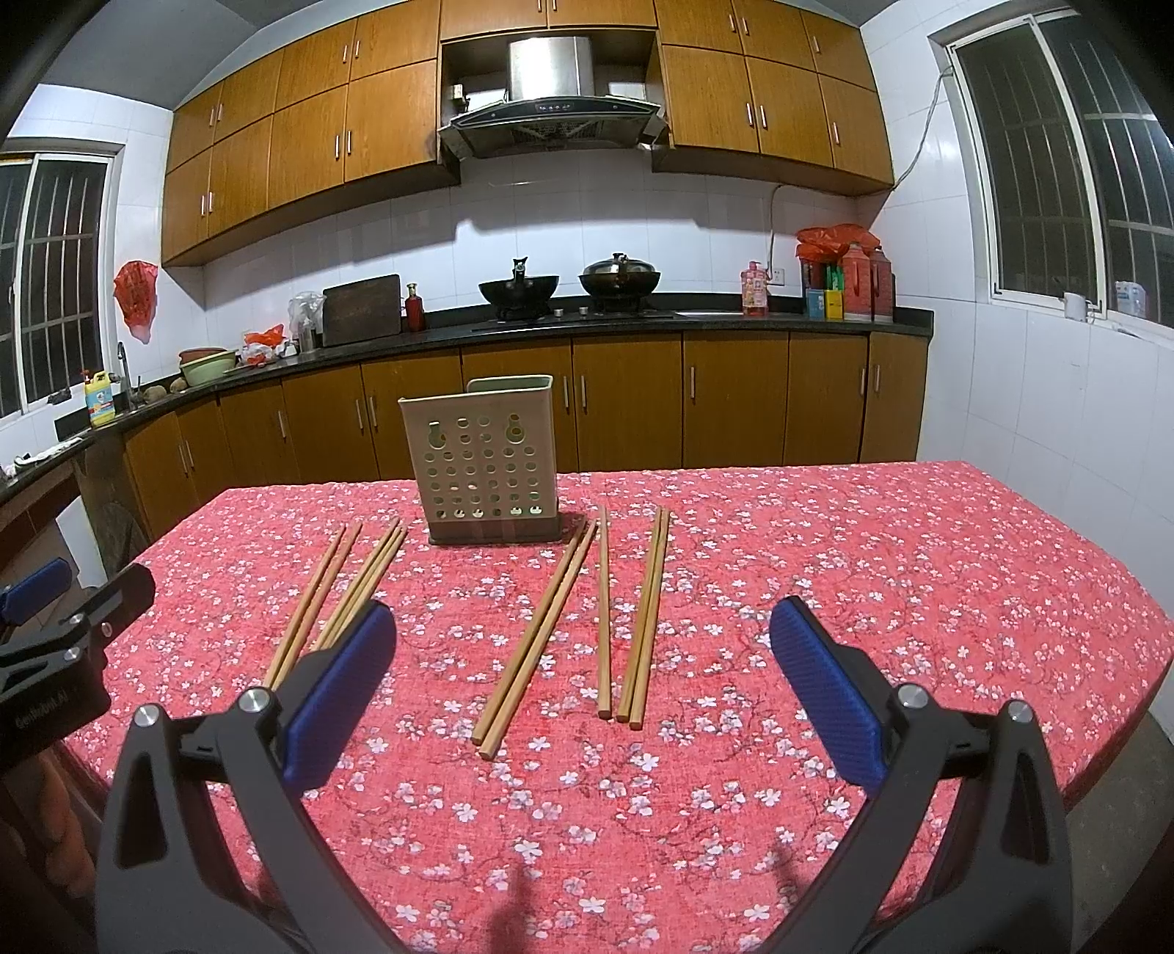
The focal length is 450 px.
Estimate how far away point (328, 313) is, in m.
1.82
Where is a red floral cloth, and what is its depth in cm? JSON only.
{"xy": [682, 833], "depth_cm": 15.6}
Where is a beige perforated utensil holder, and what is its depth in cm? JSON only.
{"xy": [483, 445], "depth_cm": 38.2}
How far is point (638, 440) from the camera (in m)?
1.60
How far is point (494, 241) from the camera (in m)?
1.83
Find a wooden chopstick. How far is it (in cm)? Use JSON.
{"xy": [536, 650], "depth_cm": 27.6}
